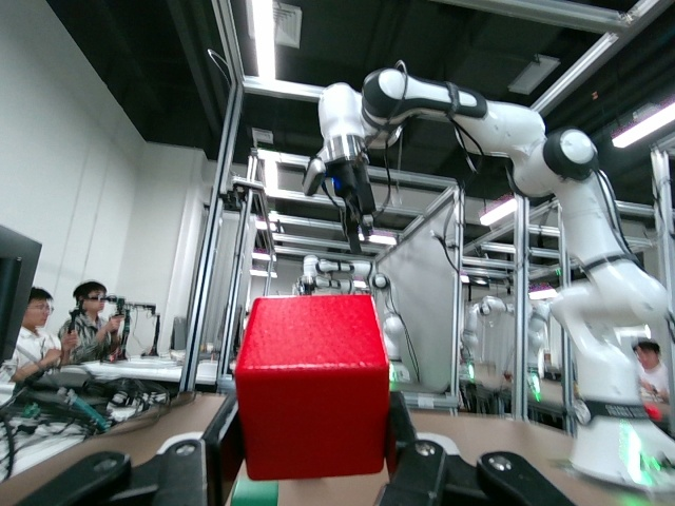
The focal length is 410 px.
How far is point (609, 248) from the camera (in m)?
0.815
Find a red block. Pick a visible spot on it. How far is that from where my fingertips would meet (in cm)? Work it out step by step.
Where the fingertips would meet: pixel (315, 412), depth ≈ 16.4 cm
Red block: pixel (311, 385), depth ≈ 13.1 cm
Ahead = object depth − fingertip depth = 13.1 − 16.4 = -3.3 cm
Right of the fingertips ≈ 0.1 cm
Down from the fingertips ≈ -2.1 cm
Distance = √(ahead² + right² + down²) = √((-3.3)² + 0.1² + (-2.1)²) = 3.9 cm
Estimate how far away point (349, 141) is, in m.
0.849
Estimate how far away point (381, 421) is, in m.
0.138
